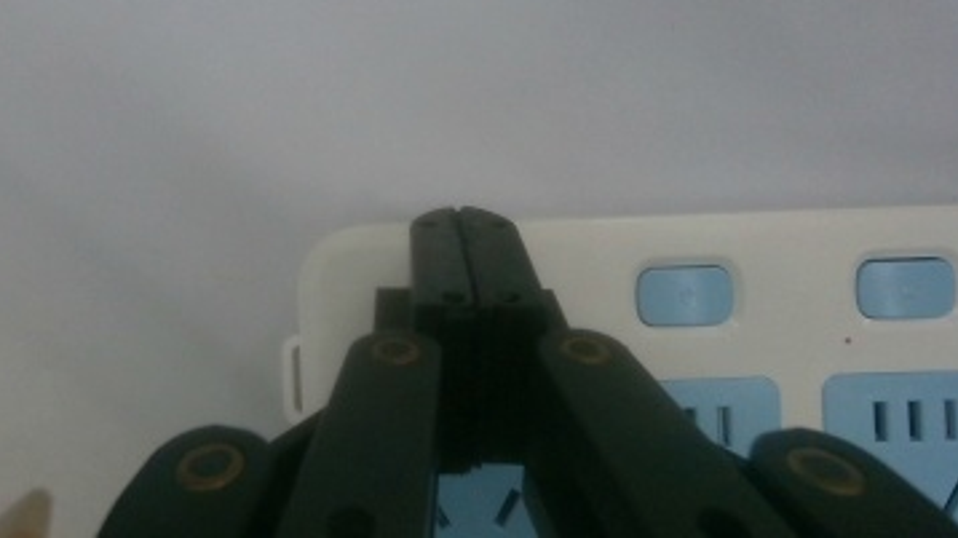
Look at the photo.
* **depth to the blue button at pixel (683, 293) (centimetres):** 11.2
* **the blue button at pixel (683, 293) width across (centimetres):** 1.1
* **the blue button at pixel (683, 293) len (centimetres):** 1.8
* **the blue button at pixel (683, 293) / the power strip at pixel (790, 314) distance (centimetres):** 2.1
